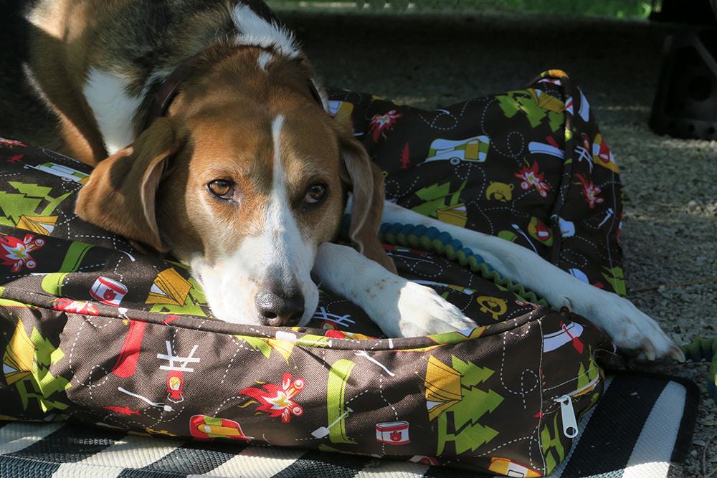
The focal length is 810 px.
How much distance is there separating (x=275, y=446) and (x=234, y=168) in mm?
845

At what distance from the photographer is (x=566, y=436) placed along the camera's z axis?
227 cm

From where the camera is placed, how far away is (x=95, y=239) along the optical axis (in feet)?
8.54

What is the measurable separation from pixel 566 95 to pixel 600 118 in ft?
8.16

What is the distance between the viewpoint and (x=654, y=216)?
14.5 feet

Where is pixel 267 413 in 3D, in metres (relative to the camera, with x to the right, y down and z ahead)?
(-0.24, 0.46, 2.14)

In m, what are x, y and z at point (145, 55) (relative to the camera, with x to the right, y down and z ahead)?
(-0.84, -0.72, 3.19)

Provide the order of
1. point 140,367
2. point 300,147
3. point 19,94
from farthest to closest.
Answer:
point 19,94 > point 300,147 > point 140,367

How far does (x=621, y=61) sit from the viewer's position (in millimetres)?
8070

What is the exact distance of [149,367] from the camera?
2178 millimetres

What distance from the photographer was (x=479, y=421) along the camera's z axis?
2133mm

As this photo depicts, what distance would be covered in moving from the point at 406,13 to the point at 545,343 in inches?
348

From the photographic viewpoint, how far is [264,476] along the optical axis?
7.08ft

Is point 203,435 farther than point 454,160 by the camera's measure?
No

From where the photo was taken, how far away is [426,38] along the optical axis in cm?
895

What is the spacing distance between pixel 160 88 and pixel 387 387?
1.56 metres

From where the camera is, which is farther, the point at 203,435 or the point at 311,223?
the point at 311,223

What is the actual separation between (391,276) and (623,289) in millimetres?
1193

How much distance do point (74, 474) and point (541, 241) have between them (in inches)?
81.4

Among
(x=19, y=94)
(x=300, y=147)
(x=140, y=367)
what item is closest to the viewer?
(x=140, y=367)

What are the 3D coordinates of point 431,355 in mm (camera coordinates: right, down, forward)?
(188, 299, 2090)

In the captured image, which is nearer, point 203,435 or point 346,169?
point 203,435

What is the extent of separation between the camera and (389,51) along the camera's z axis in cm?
834
